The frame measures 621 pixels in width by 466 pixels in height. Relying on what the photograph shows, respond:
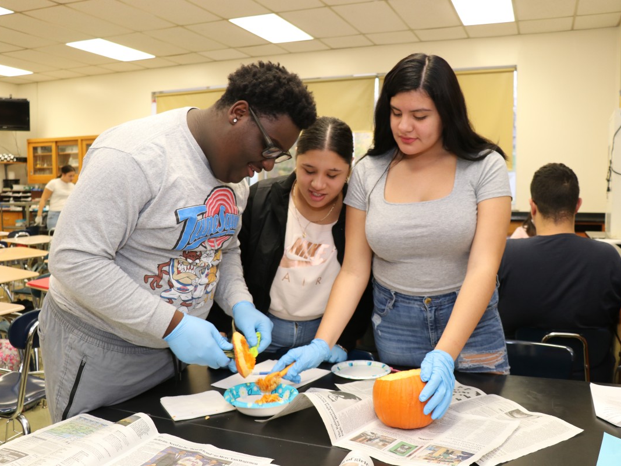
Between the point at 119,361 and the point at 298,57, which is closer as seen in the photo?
the point at 119,361

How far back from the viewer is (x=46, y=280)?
380 cm

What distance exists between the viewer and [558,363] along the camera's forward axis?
170 cm

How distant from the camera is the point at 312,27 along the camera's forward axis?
18.5 feet

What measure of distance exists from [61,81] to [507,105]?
22.5ft

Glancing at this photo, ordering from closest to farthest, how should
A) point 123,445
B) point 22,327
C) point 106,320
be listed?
point 123,445 < point 106,320 < point 22,327

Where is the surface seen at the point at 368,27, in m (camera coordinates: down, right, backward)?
(-2.19, 0.62, -5.65)

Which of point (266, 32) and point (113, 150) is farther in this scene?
point (266, 32)

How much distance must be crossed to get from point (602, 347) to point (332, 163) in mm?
1311

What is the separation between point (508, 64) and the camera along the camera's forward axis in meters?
5.93

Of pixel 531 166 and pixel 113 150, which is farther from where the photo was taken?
pixel 531 166

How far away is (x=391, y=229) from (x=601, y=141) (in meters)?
5.25

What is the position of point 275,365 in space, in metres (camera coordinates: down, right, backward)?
(0.32, -0.08, -1.27)

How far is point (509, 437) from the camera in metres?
0.99

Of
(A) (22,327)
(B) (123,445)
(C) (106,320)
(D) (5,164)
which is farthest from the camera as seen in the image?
(D) (5,164)

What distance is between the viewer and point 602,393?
1.19m

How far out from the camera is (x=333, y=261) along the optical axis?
172cm

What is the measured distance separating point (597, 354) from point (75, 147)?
8.35 meters

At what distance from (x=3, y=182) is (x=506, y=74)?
8.17 meters

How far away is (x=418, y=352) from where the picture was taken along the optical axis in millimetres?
1496

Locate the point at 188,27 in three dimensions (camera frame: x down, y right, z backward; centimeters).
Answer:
(-218, -129, -564)

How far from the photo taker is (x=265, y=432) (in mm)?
1059

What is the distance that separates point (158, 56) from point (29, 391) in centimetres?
560
